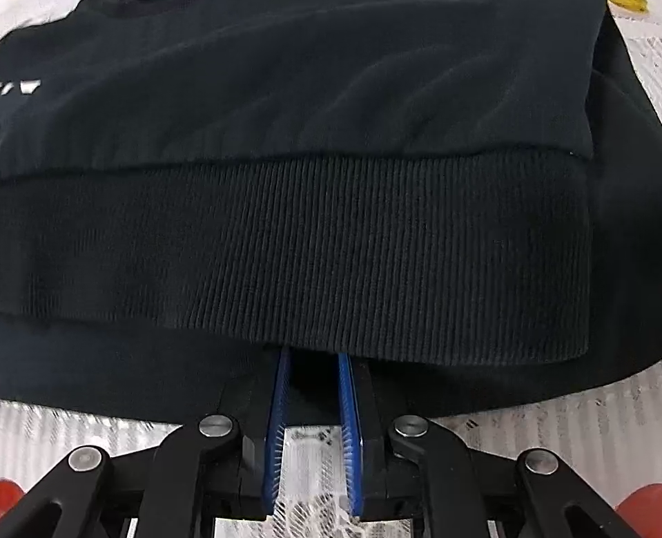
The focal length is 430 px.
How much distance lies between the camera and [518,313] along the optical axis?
93 millimetres

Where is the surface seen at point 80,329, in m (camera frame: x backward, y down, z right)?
(-0.125, 0.022, -0.084)

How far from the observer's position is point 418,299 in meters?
0.098

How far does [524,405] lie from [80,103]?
0.183m

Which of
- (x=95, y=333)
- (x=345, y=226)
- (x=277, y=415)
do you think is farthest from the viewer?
(x=95, y=333)

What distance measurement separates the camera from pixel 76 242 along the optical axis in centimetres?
11.8

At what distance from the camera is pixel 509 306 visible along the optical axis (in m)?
0.093

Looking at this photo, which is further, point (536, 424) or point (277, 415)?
point (536, 424)

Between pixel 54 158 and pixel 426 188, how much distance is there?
12.2 centimetres

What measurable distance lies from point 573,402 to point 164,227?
14.1cm

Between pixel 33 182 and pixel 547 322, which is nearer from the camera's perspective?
pixel 547 322

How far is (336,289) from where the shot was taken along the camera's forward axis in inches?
4.02

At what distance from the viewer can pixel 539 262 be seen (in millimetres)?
93

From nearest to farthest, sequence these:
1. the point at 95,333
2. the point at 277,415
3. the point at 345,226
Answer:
the point at 277,415, the point at 345,226, the point at 95,333

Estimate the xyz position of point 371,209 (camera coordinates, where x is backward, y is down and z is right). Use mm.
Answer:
(-104, -15, 10)

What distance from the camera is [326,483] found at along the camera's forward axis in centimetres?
12.2

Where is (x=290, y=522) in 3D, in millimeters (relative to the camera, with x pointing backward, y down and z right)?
(-117, 80, -12)

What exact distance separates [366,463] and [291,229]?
0.194ft

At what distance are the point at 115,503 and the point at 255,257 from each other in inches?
2.66

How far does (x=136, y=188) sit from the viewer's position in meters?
0.118

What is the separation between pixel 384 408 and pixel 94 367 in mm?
99

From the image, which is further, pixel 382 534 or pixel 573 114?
pixel 382 534

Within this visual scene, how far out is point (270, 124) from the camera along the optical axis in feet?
0.378
